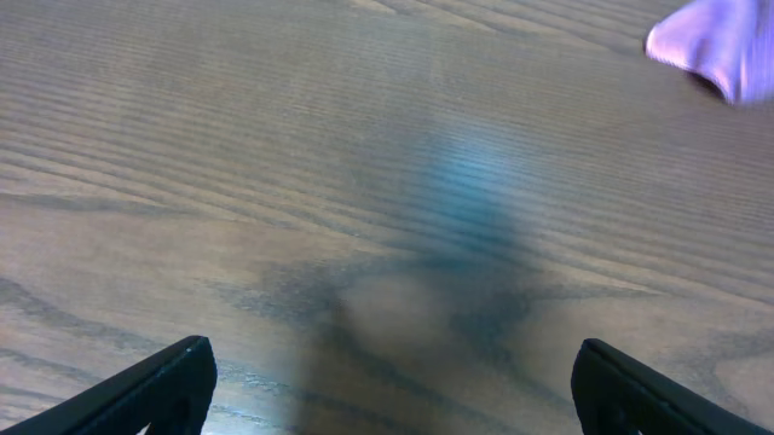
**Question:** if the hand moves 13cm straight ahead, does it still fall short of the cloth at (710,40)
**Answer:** yes

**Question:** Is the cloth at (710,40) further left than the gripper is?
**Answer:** no

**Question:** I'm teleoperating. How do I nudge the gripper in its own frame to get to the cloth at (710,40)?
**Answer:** 24.1cm to the right, 6.4cm up, 25.0cm forward

